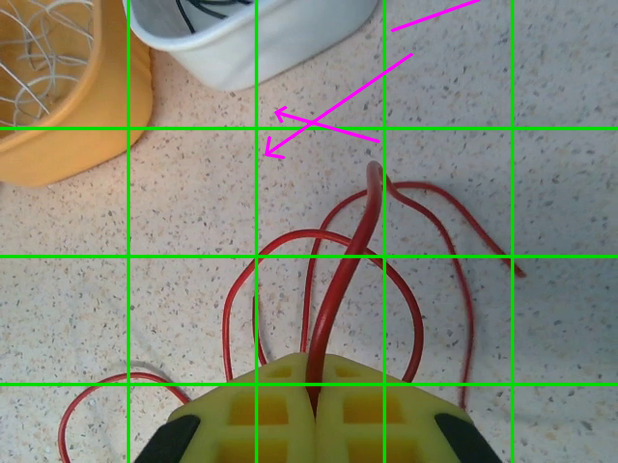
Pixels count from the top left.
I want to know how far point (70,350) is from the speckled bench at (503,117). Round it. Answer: 31 centimetres
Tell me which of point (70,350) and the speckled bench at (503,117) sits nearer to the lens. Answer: The speckled bench at (503,117)
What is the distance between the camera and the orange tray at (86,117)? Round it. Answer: 23 centimetres
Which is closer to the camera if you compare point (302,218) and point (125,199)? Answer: Point (302,218)
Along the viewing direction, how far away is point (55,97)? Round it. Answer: 32 centimetres
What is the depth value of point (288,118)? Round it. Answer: 25 centimetres
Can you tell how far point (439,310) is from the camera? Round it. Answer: 19 centimetres
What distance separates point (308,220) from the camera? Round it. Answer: 23 centimetres
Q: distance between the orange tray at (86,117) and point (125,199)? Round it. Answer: 6 centimetres
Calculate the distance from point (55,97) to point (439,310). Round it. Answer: 35 centimetres
